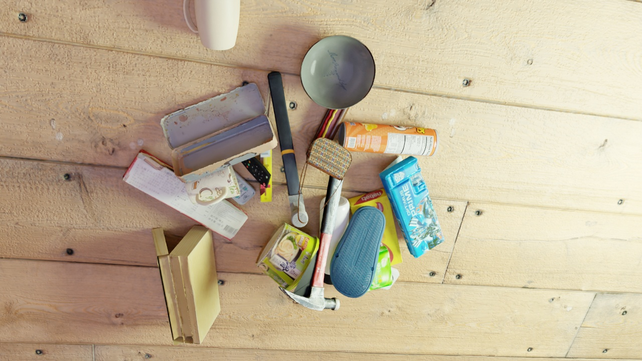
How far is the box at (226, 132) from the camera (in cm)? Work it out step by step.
Edges: (171, 155), (268, 117)
Physical size across the view: about 21.1 cm
Apparent size = sqrt((268 - 171)^2 + (155 - 117)^2) = 104 px
Focal length: about 460 px
Distance from the camera = focal length * physical size / apparent size = 460 * 21.1 / 104 = 93.3 cm
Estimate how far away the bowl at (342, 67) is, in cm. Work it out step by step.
Edges: (300, 72), (375, 72)
Physical size across the view: about 15.3 cm
Apparent size = 375 - 300 = 75 px
Distance from the camera = focal length * physical size / apparent size = 460 * 15.3 / 75 = 93.8 cm
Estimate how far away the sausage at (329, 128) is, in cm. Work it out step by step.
Edges: (311, 143), (347, 108)
Physical size across the view: about 10.9 cm
Apparent size = sqrt((347 - 311)^2 + (143 - 108)^2) = 50 px
Distance from the camera = focal length * physical size / apparent size = 460 * 10.9 / 50 = 100.3 cm
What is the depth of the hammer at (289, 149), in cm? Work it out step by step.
Edges: (275, 71), (300, 227)
Physical size across the view: about 33.1 cm
Apparent size = sqrt((300 - 275)^2 + (227 - 71)^2) = 158 px
Distance from the camera = focal length * physical size / apparent size = 460 * 33.1 / 158 = 96.4 cm
